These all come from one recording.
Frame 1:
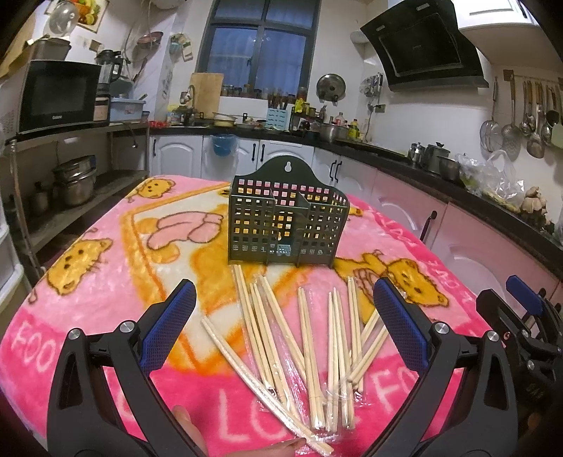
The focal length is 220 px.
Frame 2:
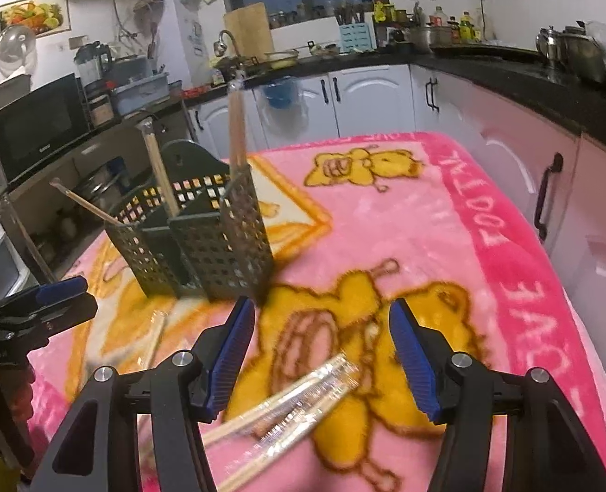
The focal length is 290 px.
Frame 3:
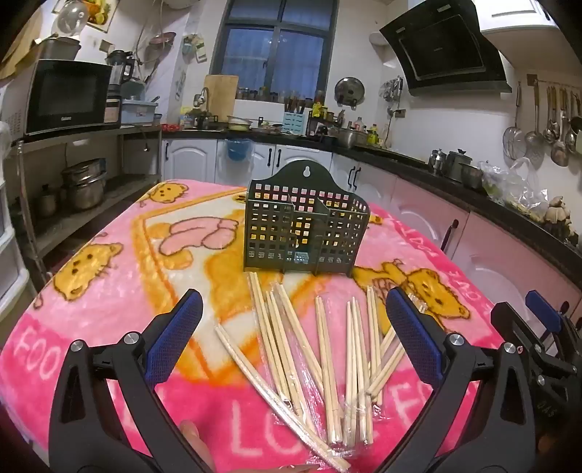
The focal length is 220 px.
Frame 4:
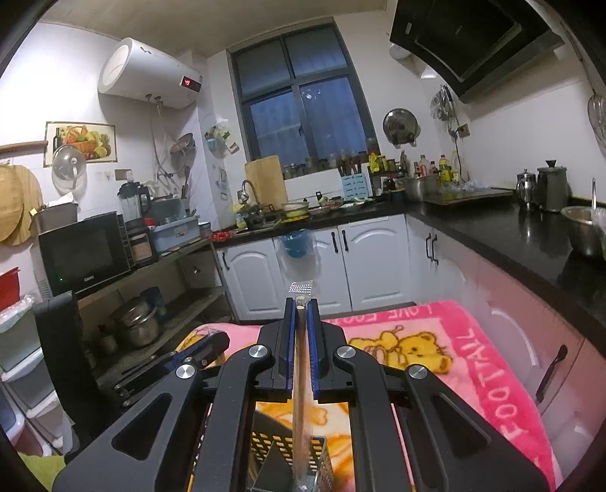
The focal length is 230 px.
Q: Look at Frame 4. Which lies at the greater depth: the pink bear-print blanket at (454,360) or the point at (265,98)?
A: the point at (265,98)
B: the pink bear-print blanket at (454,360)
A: A: the point at (265,98)
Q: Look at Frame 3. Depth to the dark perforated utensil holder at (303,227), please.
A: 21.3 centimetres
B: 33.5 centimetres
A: B: 33.5 centimetres
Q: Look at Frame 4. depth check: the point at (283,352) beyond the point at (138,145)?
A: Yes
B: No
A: B: No
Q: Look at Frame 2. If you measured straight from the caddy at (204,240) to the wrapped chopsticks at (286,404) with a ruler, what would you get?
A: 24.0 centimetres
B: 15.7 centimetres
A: B: 15.7 centimetres
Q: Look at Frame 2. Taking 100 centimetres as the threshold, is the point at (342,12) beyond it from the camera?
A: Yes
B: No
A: A: Yes
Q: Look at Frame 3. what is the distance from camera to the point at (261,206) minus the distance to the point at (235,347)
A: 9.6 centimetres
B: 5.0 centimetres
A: A: 9.6 centimetres
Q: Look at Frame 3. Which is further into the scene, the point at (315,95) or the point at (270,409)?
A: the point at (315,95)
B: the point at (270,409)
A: A: the point at (315,95)
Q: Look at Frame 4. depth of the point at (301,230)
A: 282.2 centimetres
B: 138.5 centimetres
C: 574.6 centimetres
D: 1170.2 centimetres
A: B: 138.5 centimetres
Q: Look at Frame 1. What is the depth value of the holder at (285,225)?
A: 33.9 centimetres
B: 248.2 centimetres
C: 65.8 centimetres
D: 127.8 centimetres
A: A: 33.9 centimetres
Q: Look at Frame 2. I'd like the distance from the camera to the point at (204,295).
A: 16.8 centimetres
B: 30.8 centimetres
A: B: 30.8 centimetres
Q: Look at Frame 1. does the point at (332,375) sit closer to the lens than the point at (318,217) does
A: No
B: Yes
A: B: Yes
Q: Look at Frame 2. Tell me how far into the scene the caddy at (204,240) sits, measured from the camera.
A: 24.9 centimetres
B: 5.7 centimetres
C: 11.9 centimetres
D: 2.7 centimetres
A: A: 24.9 centimetres
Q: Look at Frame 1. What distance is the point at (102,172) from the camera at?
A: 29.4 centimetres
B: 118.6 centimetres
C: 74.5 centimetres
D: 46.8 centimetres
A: B: 118.6 centimetres
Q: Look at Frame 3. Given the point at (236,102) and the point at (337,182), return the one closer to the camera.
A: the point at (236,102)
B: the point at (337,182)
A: B: the point at (337,182)
